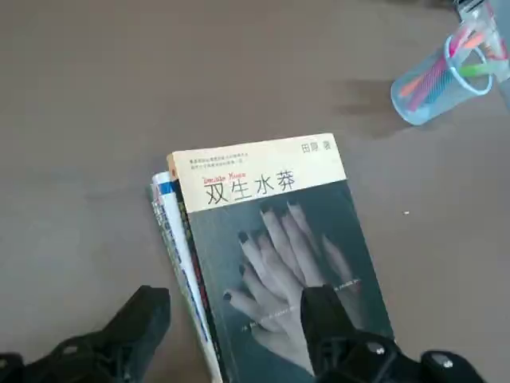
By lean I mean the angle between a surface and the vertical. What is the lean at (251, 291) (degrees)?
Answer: 86
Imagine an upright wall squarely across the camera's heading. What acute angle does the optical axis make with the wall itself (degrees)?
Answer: 29
